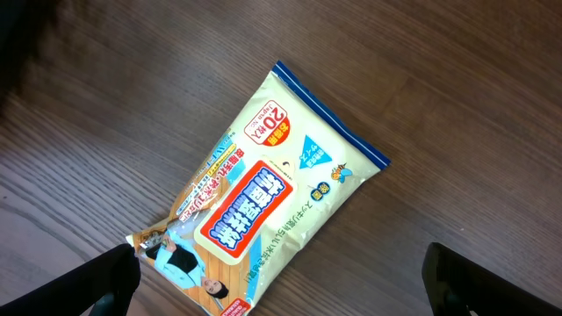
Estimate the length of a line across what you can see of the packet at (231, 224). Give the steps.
Physical span ≈ 20.9 cm
Edges: (176, 285), (333, 113)
Span in pixels = √((333 − 176)² + (285 − 113)²) = 233 px
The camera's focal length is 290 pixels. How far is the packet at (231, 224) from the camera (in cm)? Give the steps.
Distance = focal length × physical span ÷ span in pixels = 290 × 20.9 ÷ 233 = 26.0 cm
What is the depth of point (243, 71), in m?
0.274
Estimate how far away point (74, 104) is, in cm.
28.2
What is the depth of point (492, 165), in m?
0.278
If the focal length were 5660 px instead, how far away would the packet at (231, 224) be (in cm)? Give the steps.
Distance = focal length × physical span ÷ span in pixels = 5660 × 20.9 ÷ 233 = 507.7 cm
